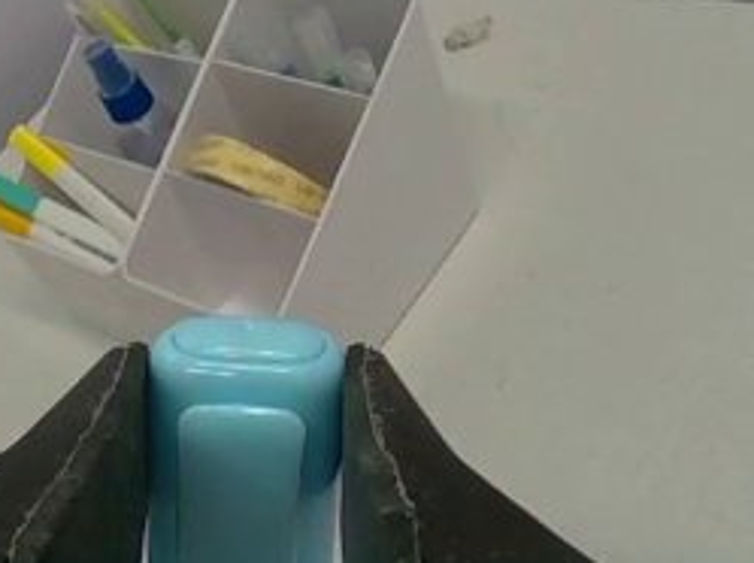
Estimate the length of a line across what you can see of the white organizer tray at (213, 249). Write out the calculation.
Real span ≈ 21.5 cm
Edge pixels: (42, 134), (473, 176)
Span in the image = √((473 − 42)² + (176 − 134)²) = 433 px
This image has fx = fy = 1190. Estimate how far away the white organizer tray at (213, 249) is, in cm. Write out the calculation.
Distance from the camera = focal length × real span / span in the image = 1190 × 21.5 / 433 = 59.1 cm
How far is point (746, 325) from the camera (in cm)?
48.7
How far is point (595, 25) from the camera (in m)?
0.648
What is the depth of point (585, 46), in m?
0.638
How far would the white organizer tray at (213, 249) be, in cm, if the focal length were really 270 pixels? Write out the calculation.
Distance from the camera = focal length × real span / span in the image = 270 × 21.5 / 433 = 13.4 cm
